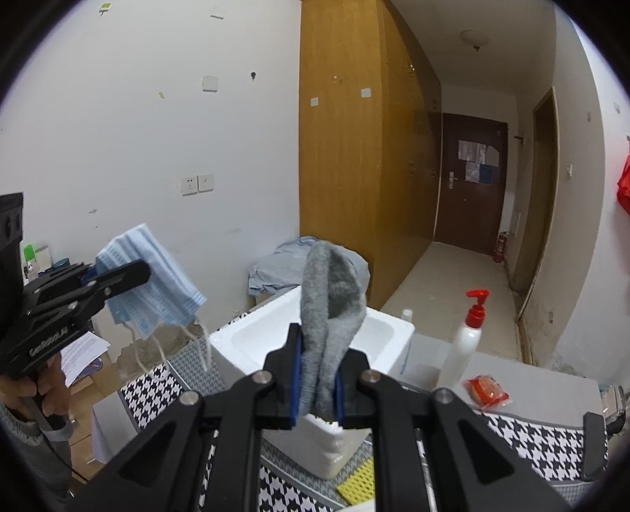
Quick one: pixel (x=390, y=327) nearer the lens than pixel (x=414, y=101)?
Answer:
yep
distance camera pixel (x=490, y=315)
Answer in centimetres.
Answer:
I'd say 169 centimetres.
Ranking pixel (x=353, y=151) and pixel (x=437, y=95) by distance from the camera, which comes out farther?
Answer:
Pixel (x=437, y=95) is further away.
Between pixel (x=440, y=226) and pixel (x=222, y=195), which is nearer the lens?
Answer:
That would be pixel (x=222, y=195).
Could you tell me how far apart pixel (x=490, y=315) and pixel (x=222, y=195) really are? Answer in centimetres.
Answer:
~224 centimetres
